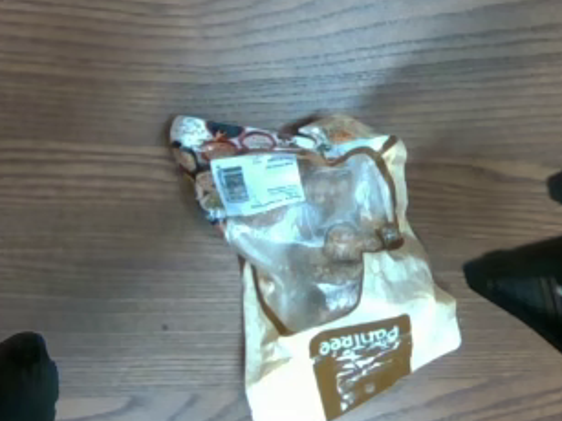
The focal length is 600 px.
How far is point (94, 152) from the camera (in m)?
0.36
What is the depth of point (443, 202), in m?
0.42
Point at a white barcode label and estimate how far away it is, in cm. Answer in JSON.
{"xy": [259, 180], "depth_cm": 34.8}
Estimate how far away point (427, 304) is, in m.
0.40
